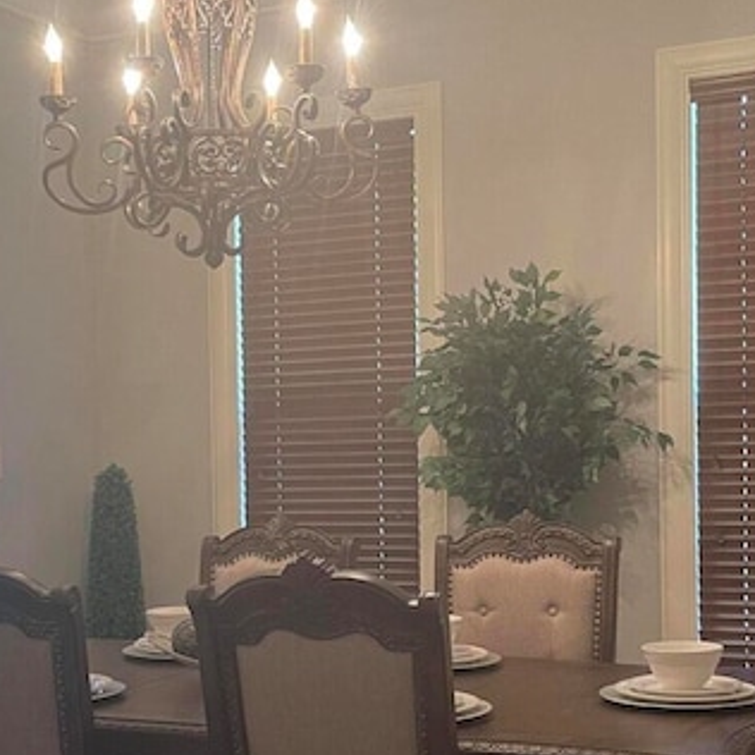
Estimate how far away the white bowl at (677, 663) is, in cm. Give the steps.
Endpoints: (642, 654), (722, 654)
Physical size ≈ 16.0 cm
Apparent size = 722 - 642 = 80 px
Focal length ≈ 1510 px
Depth = focal length * physical size / apparent size = 1510 * 16.0 / 80 = 302.0 cm
